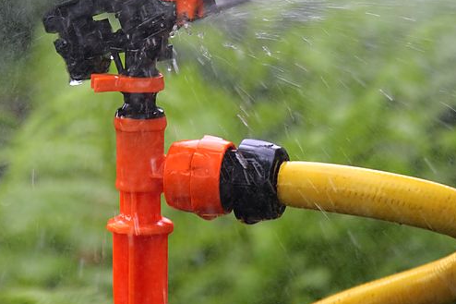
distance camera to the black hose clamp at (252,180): 57 cm
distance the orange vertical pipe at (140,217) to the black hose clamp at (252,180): 6 cm
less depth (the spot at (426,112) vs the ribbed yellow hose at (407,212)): the ribbed yellow hose at (407,212)
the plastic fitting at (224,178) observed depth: 58 cm
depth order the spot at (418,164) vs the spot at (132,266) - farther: the spot at (418,164)
